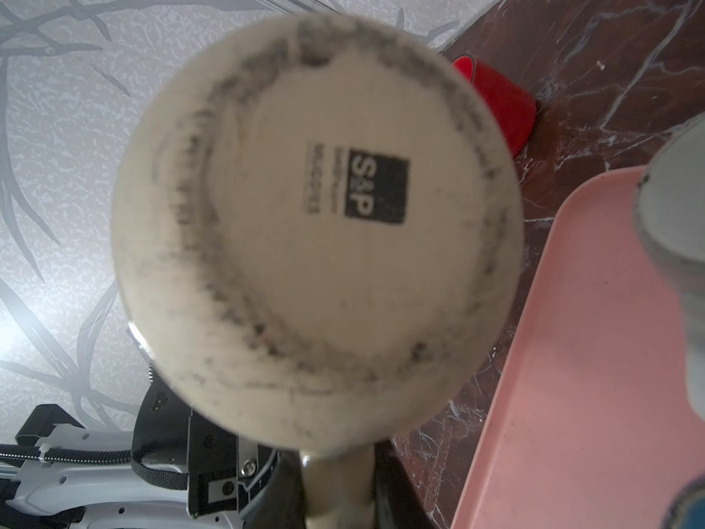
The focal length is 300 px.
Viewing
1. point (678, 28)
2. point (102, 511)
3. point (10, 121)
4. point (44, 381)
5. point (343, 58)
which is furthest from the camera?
point (44, 381)

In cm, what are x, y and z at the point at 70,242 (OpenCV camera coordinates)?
(-56.8, -4.2, 56.4)

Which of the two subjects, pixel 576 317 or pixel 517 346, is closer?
pixel 576 317

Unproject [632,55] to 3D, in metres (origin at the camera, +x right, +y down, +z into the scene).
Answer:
(0.214, -0.150, 0.244)

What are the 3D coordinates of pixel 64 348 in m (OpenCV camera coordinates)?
(-0.615, 0.166, 0.593)

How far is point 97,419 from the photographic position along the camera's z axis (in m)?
0.638

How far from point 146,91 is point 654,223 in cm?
74.2

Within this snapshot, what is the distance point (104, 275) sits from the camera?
0.592m

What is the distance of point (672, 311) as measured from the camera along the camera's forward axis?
0.181m

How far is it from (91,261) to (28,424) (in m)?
0.403

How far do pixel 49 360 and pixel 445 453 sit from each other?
790 mm

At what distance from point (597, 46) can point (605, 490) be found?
321 millimetres

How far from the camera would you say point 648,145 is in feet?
0.715

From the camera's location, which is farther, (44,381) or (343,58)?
(44,381)

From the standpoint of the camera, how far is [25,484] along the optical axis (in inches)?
9.68

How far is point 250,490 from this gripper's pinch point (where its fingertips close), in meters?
0.087

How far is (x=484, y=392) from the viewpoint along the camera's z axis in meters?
0.285

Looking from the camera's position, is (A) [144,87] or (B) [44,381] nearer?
(A) [144,87]

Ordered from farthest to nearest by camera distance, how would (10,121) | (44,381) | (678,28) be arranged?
1. (44,381)
2. (10,121)
3. (678,28)

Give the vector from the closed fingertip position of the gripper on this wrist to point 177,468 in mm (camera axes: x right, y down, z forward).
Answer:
(-118, 85, 110)

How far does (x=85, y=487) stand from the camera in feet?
0.826

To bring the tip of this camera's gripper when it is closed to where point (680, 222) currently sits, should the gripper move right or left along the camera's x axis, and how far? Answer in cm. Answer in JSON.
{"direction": "right", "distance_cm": 11.4}

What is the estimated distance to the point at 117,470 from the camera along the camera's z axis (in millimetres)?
258

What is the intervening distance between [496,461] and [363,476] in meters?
0.241

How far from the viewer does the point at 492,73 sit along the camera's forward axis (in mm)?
294

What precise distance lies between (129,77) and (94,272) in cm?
37.0

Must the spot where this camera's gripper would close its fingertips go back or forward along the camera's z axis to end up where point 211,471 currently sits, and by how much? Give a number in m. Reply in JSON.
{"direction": "forward", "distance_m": 0.060}
